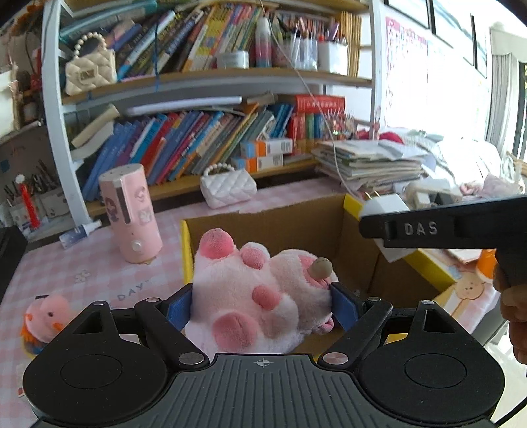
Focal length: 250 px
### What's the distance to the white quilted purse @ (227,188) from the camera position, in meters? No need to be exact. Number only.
0.56

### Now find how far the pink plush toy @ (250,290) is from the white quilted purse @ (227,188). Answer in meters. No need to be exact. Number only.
0.46

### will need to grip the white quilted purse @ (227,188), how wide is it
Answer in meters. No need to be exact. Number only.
0.13

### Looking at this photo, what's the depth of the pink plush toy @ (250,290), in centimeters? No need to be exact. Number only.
12

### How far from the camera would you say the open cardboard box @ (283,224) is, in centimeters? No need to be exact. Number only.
34

